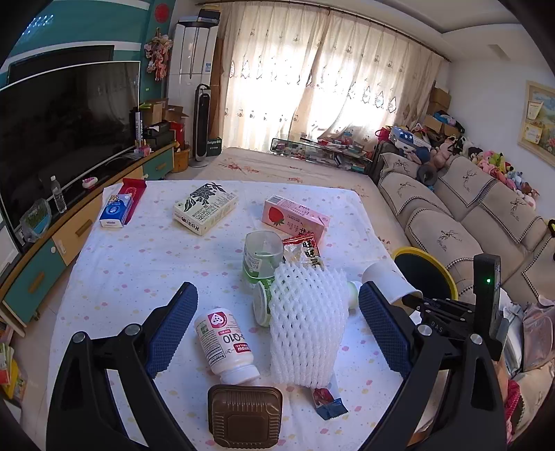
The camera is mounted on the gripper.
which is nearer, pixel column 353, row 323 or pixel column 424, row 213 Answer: pixel column 353, row 323
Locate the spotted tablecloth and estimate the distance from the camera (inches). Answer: column 139, row 264, 11.4 in
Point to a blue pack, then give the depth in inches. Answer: column 116, row 210, 13.2 in
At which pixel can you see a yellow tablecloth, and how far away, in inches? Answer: not in frame
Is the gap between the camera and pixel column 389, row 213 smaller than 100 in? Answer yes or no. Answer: yes
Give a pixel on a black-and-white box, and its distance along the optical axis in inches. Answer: column 206, row 208, 15.0 in
